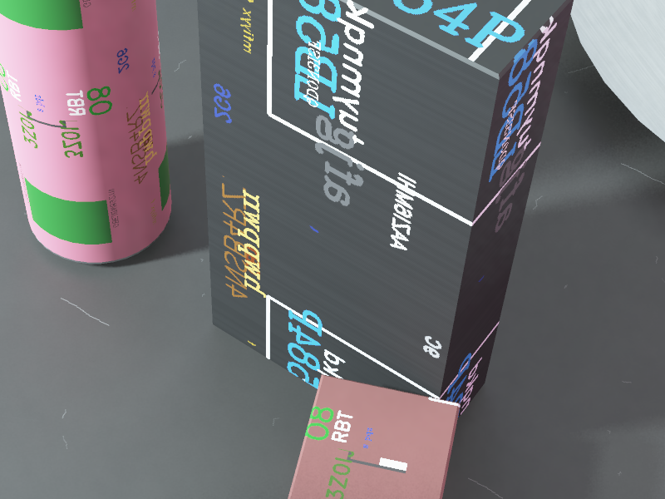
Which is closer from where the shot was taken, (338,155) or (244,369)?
(338,155)

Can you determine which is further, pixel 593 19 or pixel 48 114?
pixel 593 19

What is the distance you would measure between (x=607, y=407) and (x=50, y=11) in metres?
0.227

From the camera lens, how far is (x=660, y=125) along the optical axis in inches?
21.06

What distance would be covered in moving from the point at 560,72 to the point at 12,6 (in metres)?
0.254

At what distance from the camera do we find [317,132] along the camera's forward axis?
0.375 metres

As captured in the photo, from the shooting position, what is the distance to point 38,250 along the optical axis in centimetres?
50.4

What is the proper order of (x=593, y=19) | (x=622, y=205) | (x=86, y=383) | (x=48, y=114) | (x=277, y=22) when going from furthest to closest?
(x=593, y=19)
(x=622, y=205)
(x=86, y=383)
(x=48, y=114)
(x=277, y=22)

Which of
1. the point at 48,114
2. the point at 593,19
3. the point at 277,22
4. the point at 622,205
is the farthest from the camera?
the point at 593,19

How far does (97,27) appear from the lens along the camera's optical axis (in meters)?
0.411

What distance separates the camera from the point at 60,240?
48.9 centimetres

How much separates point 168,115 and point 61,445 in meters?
0.154

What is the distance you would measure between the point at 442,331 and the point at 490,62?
0.105 m

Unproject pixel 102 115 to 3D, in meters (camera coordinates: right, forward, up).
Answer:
(-0.074, 0.439, 0.043)

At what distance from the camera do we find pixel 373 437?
16.39 inches

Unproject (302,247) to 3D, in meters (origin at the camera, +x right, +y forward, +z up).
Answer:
(-0.009, 0.417, 0.001)

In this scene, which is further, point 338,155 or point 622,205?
point 622,205

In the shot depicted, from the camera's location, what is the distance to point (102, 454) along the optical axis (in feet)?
1.485

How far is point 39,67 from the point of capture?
42.1 cm

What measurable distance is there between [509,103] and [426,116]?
0.070 feet

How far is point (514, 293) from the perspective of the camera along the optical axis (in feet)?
1.643

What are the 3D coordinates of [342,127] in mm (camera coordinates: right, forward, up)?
(3, 367, 33)

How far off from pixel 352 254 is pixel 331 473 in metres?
0.065
